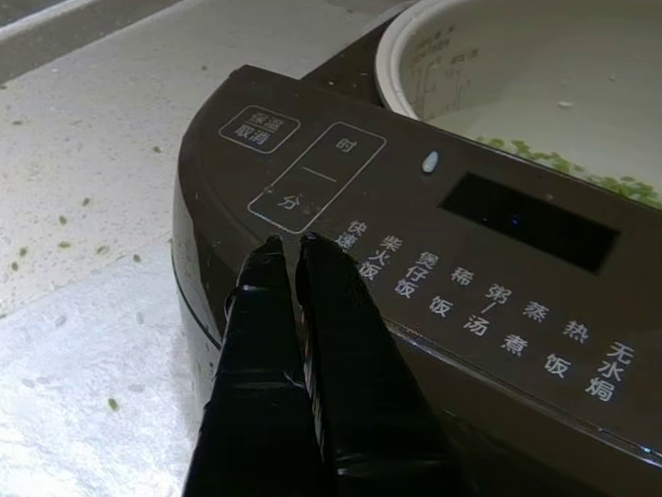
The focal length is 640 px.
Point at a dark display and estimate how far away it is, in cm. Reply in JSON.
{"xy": [491, 205], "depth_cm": 17.0}
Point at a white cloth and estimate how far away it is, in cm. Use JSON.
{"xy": [65, 466], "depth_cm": 33.1}
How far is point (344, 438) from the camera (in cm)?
8.4
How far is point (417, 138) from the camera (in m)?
0.19
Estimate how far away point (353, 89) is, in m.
0.28
